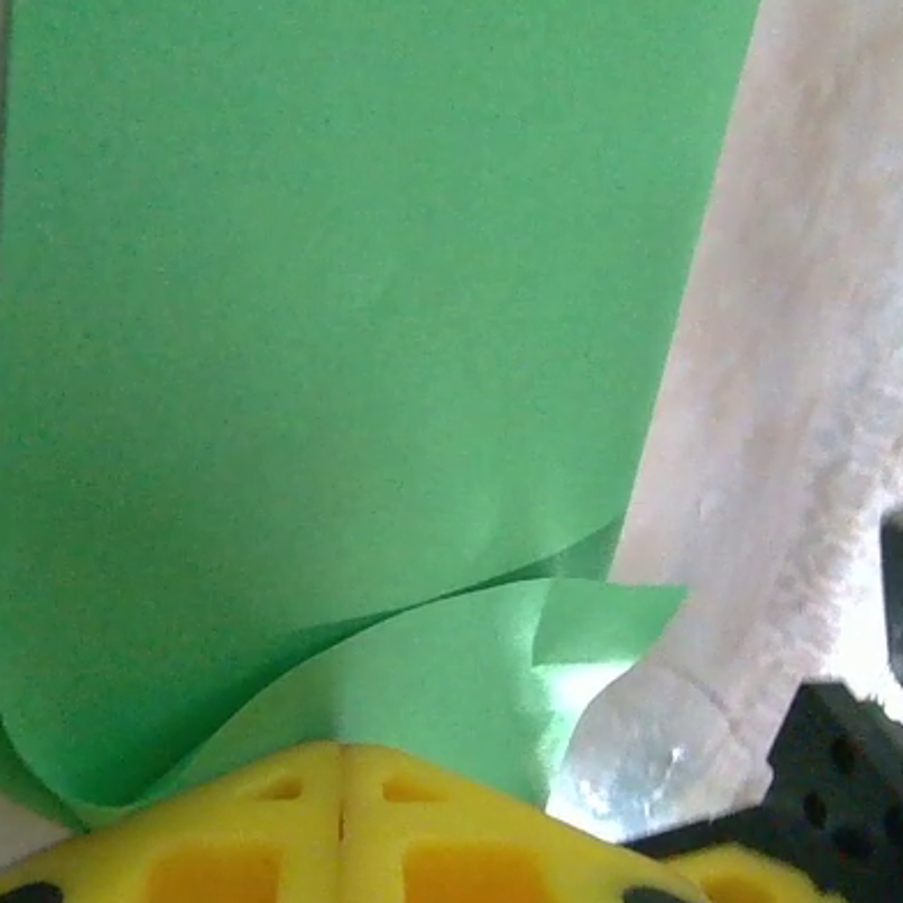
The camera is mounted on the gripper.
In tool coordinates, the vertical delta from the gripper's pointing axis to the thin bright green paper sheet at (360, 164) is 6.1 cm up.
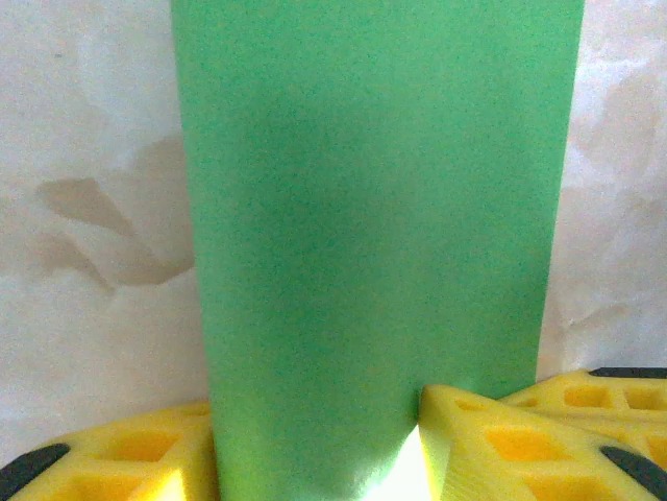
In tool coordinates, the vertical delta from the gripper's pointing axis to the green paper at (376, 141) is 5.8 cm up.
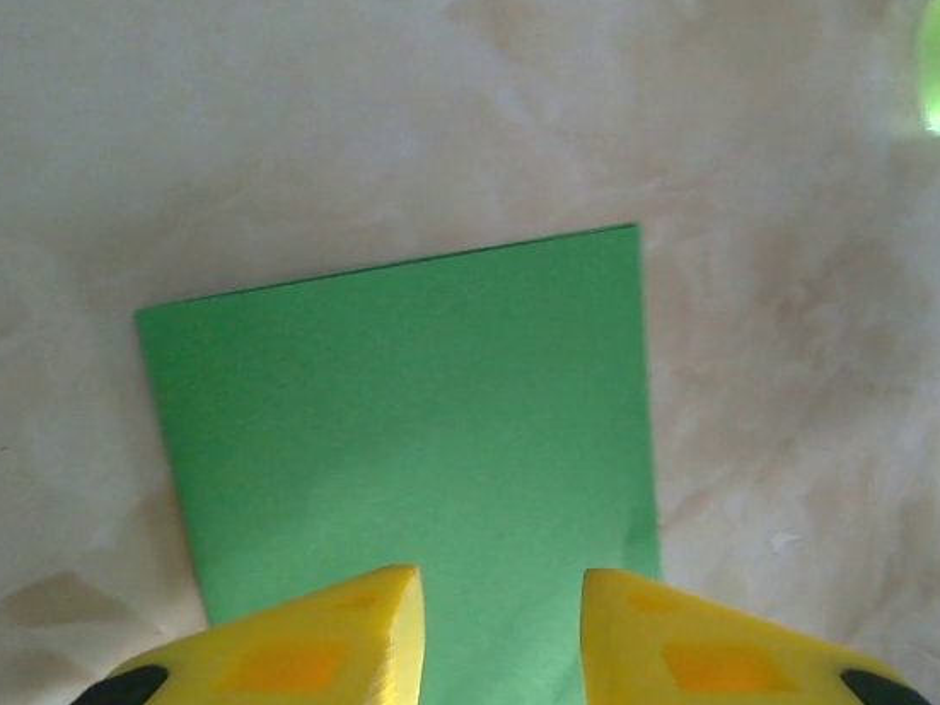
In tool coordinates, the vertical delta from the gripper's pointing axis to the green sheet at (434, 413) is 1.0 cm up.
